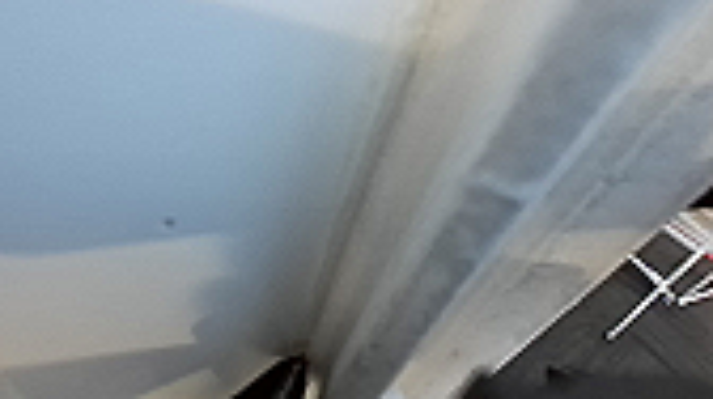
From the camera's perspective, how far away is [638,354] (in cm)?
144.0

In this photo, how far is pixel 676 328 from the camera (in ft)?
5.206

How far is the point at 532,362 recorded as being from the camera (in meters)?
1.284

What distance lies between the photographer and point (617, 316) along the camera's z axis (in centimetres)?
156.1

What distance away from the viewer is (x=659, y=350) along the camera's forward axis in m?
1.478

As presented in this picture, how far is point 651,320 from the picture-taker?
5.203 feet
